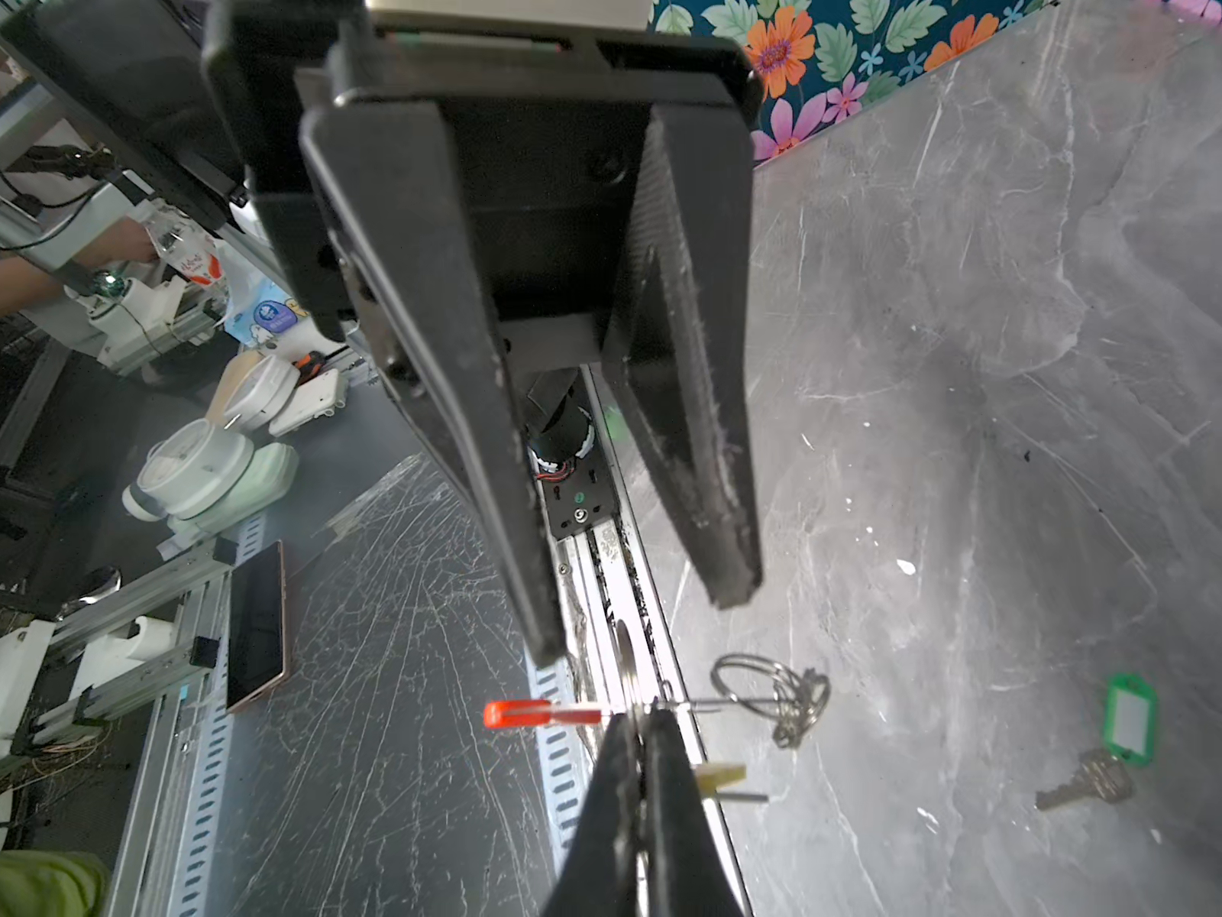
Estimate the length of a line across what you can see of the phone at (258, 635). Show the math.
Real size ≈ 16.2 cm
Edge pixels: (258, 552), (258, 696)
Size in the image = 696 - 552 = 144 px
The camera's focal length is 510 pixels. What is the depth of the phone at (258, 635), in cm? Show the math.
Distance from the camera = focal length · real size / size in the image = 510 · 16.2 / 144 = 57.4 cm
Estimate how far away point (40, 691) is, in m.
0.638
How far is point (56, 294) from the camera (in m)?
1.002
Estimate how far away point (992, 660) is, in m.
0.344
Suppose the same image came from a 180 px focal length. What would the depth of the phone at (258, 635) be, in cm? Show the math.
Distance from the camera = focal length · real size / size in the image = 180 · 16.2 / 144 = 20.2 cm
